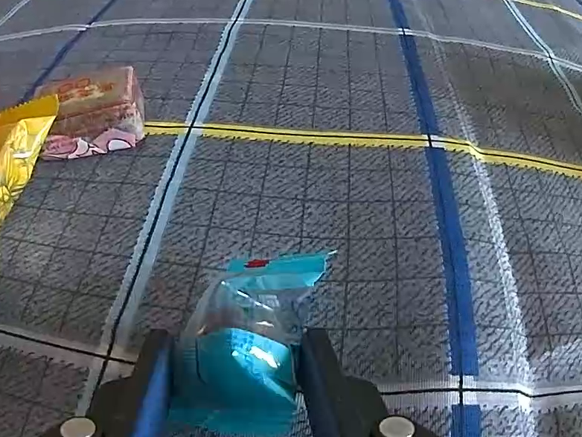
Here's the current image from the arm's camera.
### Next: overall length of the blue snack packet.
0.045 meters.

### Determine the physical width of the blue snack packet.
0.027 meters.

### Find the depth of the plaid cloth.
0.199 meters.

